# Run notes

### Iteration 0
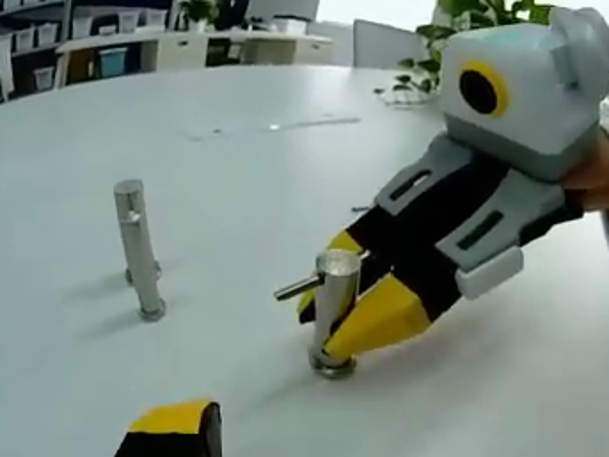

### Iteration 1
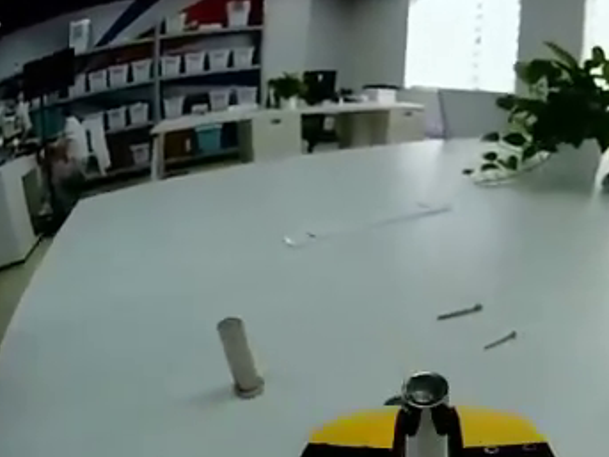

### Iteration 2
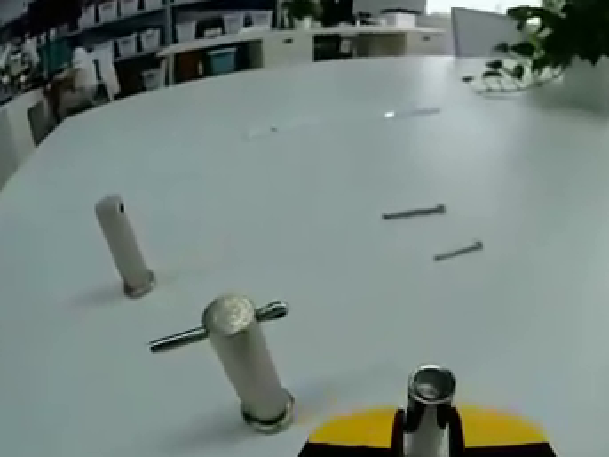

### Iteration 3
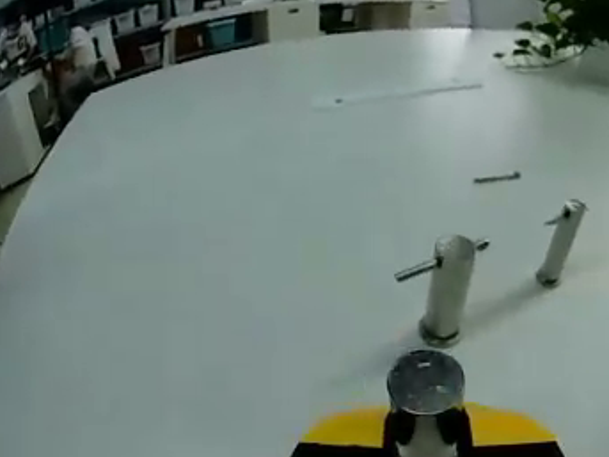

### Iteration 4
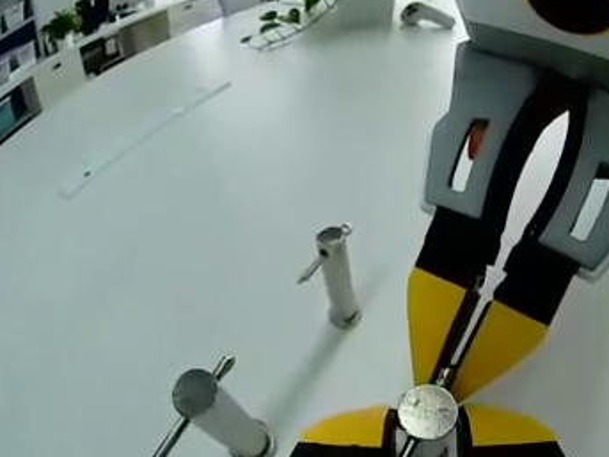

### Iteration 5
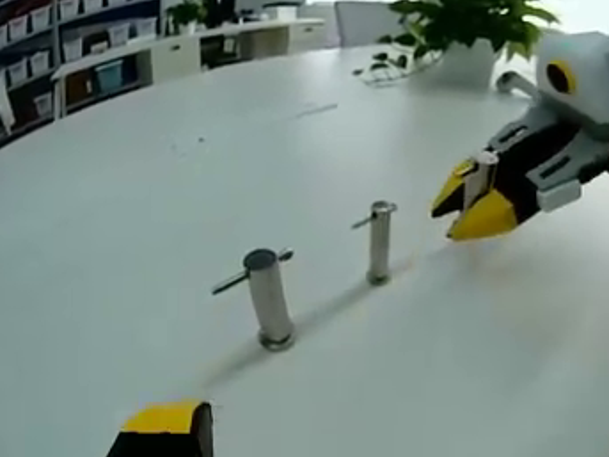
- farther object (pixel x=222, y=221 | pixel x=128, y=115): Pixel x=128, y=115.
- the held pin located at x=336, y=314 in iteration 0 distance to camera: 0.166 m.
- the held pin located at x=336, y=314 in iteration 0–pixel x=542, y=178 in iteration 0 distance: 0.117 m.
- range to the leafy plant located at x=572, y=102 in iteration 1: 0.677 m.
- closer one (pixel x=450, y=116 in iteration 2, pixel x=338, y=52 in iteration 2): Pixel x=450, y=116 in iteration 2.
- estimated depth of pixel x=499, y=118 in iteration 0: 0.148 m.
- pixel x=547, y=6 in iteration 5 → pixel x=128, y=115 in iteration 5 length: 2.574 m.
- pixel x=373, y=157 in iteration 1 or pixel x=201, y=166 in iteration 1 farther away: Pixel x=201, y=166 in iteration 1.
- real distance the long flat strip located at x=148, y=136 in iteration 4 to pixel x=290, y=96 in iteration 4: 0.196 m.
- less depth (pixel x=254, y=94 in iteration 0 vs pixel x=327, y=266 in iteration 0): Pixel x=327, y=266 in iteration 0.
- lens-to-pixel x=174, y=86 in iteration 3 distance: 0.716 m.
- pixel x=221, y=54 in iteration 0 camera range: 3.836 m.
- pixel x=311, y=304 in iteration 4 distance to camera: 0.226 m.
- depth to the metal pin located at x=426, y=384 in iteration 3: 0.087 m.
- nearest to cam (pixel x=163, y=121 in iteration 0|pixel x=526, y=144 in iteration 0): Pixel x=526, y=144 in iteration 0.
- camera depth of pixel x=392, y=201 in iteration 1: 0.685 m.
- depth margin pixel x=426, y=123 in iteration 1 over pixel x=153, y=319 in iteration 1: 3.328 m.
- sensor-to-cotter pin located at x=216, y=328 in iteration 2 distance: 0.123 m.
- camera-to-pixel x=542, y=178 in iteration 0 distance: 0.151 m.
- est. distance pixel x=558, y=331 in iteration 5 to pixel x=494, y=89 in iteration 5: 0.802 m.
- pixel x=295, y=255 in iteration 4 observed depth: 0.259 m.
